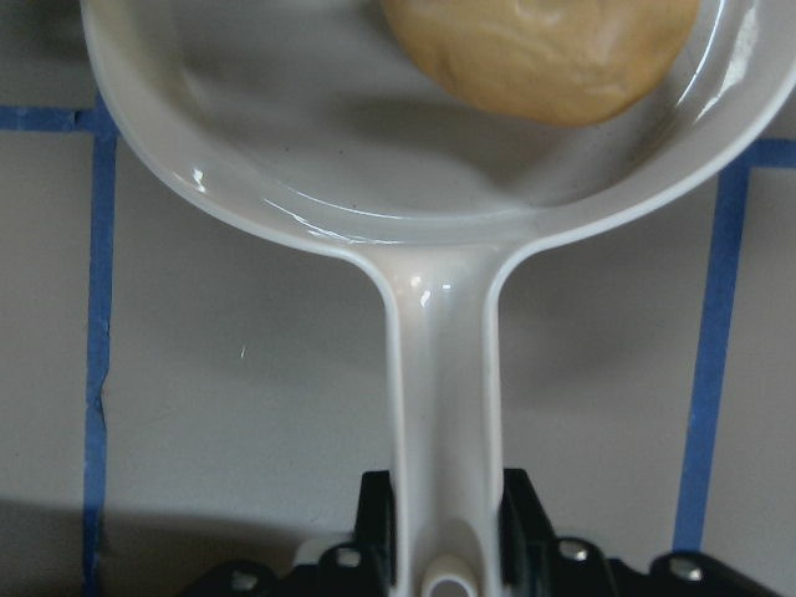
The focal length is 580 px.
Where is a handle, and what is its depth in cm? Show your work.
Pixel: (438, 291)
Endpoints: (392, 421), (499, 421)
Size in the image = 499 - 392 = 107 px
Actual size: about 2.7 cm
Depth = focal length * actual size / size in the image = 580 * 2.7 / 107 = 14.6 cm
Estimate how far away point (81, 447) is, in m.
0.245
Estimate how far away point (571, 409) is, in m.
0.217
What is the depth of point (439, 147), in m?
0.207
